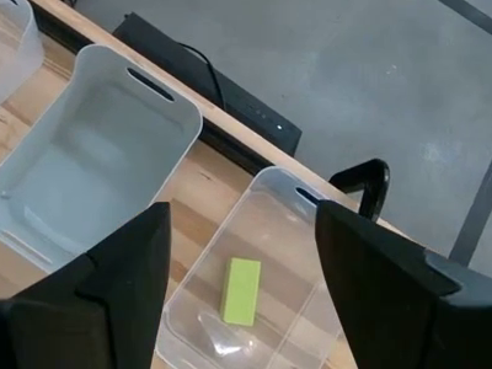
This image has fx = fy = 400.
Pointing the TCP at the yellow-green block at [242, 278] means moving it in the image down.
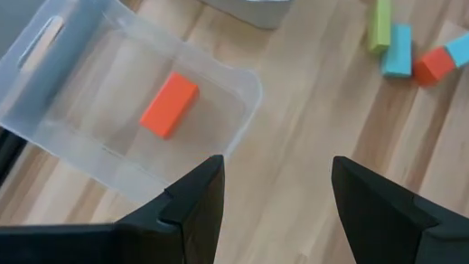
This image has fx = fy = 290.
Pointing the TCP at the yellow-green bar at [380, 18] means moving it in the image up.
